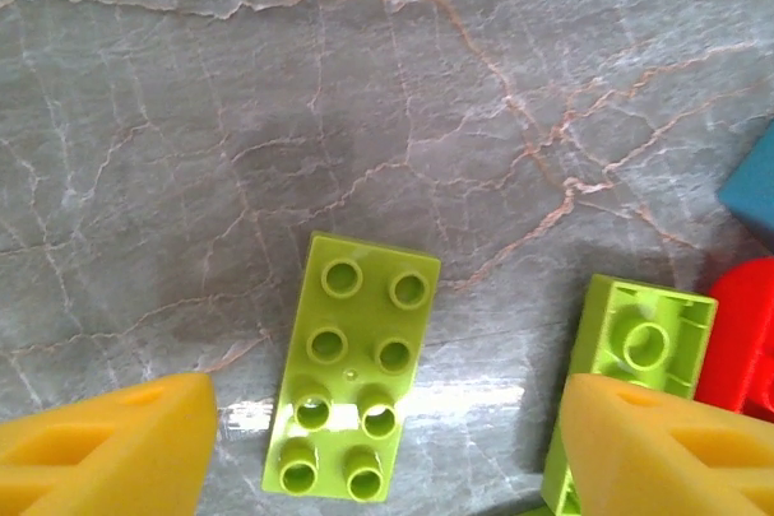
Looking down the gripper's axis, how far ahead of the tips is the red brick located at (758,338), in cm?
Around 2.9 centimeters to go.
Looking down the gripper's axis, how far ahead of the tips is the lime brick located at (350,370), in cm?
Around 2.1 centimeters to go.
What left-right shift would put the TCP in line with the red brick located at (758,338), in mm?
Maybe 92 millimeters to the right.
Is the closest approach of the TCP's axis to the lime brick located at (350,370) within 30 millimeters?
Yes.
